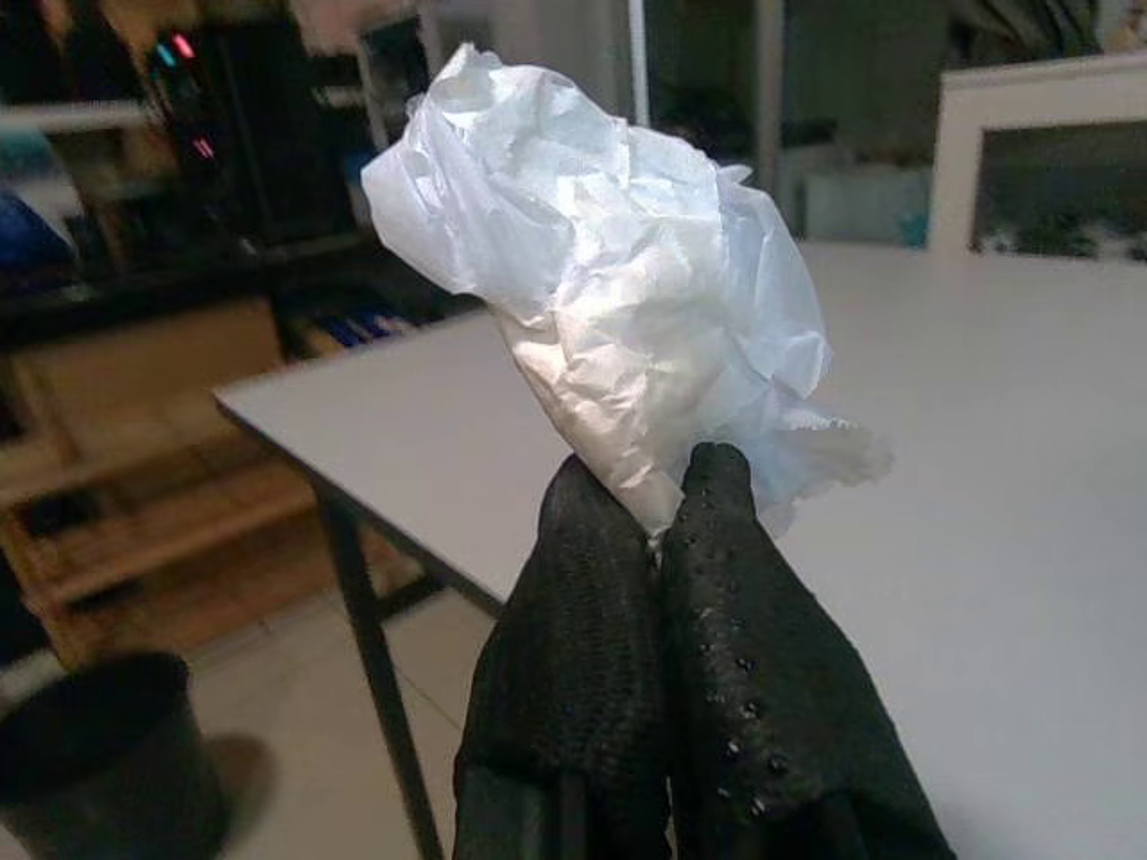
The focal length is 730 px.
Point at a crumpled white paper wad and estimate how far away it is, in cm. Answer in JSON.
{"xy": [608, 307], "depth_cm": 8.7}
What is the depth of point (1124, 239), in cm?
100.7
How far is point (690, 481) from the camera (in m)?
0.086
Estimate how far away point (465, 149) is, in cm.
9.2
